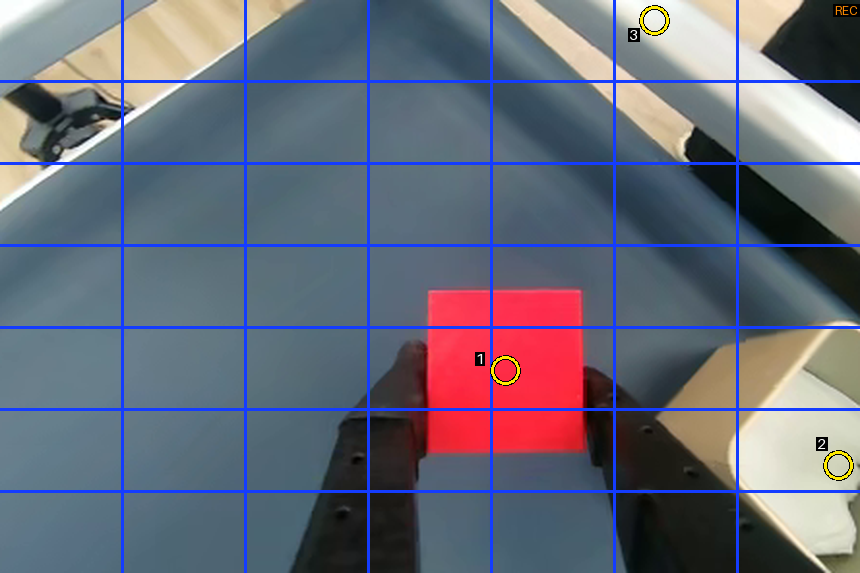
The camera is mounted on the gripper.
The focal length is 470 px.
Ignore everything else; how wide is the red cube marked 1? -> Approximately 39 millimetres.
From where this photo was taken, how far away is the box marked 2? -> Approximately 208 millimetres.
